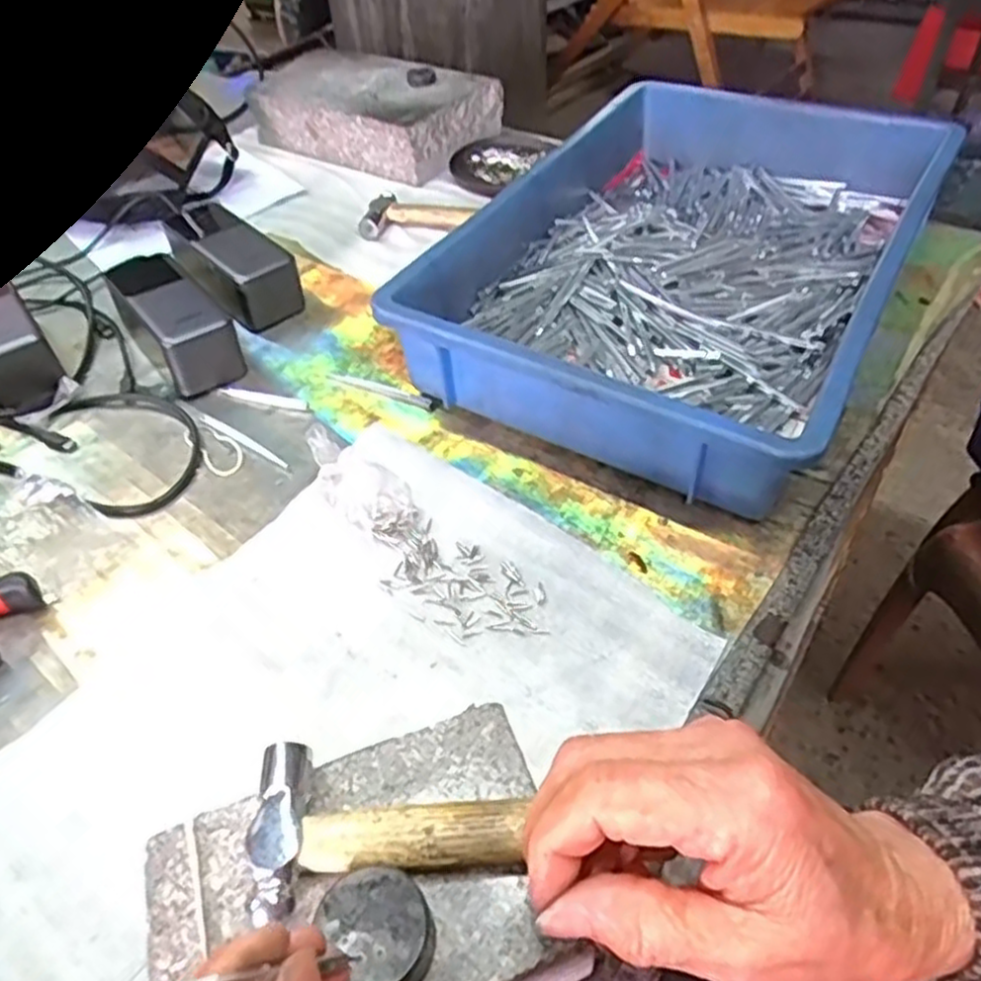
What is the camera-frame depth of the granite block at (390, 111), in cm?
85.8
